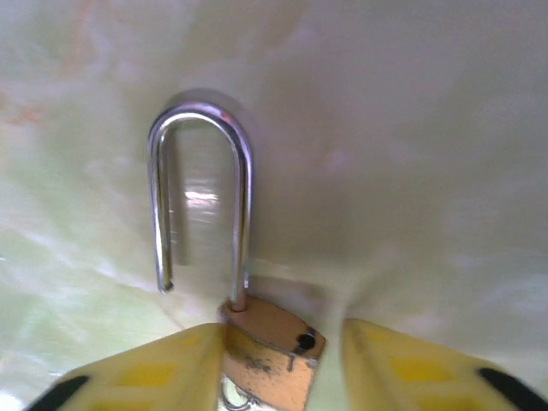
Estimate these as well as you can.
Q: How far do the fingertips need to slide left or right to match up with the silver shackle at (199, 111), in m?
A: 0.018 left
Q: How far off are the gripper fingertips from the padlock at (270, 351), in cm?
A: 0.9
